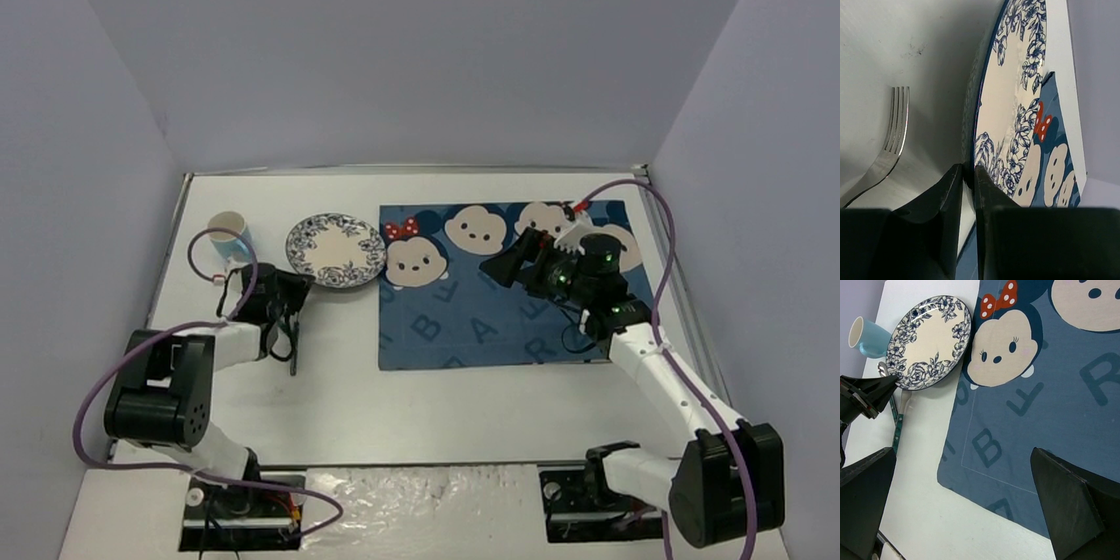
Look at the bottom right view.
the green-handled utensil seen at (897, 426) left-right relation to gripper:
left
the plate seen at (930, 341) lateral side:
left
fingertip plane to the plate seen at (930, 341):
38.3 cm
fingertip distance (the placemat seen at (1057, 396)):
20.5 cm
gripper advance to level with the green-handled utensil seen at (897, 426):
26.6 cm
